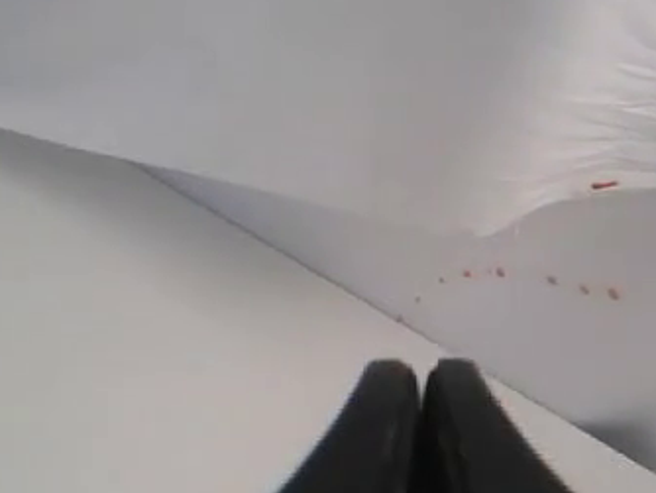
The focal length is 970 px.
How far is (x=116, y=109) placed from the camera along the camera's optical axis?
73.7cm

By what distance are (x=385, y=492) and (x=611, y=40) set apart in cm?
44.3

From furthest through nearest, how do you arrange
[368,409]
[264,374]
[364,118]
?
[264,374] > [364,118] > [368,409]

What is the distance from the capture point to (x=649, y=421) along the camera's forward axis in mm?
659

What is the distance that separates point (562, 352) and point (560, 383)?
2.9cm

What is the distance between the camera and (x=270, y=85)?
0.630 metres

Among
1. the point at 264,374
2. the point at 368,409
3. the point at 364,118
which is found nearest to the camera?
the point at 368,409

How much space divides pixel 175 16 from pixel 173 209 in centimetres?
21.7

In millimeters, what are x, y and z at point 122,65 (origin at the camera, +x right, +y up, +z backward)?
(-149, 132, -718)

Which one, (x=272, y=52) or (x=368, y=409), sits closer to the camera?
(x=368, y=409)

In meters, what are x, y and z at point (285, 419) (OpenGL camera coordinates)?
(-0.028, -0.117, -0.664)

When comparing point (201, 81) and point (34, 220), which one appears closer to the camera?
point (201, 81)

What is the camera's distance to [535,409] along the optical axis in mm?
709

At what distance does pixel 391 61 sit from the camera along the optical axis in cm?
55.8

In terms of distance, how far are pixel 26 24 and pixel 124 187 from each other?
0.159 metres

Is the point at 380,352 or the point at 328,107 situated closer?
the point at 328,107

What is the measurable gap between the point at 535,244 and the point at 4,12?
45.1 cm

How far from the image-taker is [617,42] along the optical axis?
485 mm

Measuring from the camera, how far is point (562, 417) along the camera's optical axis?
705 mm

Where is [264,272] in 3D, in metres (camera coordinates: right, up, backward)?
(-0.051, -0.020, -0.788)

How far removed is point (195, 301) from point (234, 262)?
0.059 meters

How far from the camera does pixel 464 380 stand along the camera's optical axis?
4.30 inches

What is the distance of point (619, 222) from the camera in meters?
0.591
